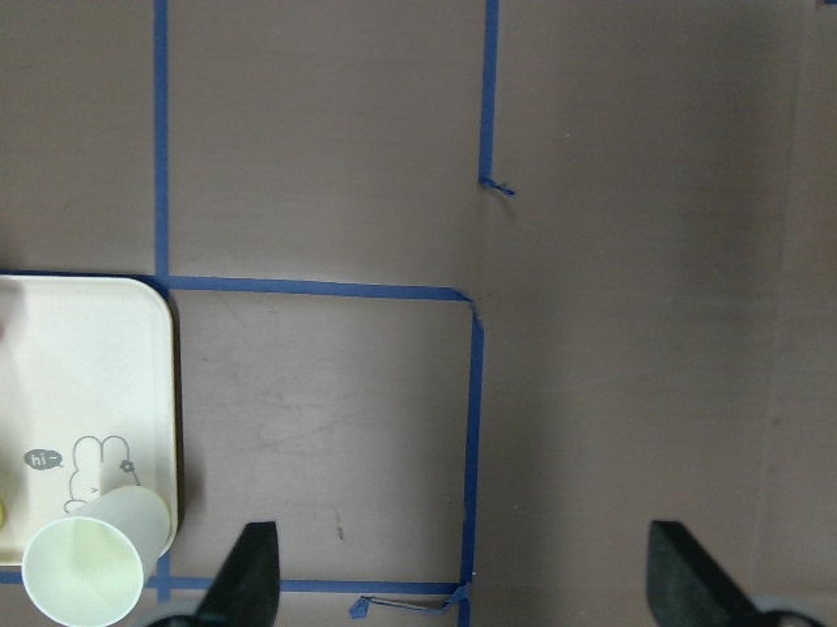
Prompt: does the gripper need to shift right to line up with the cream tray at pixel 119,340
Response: no

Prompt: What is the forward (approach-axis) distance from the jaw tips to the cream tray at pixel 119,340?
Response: 27.2 centimeters

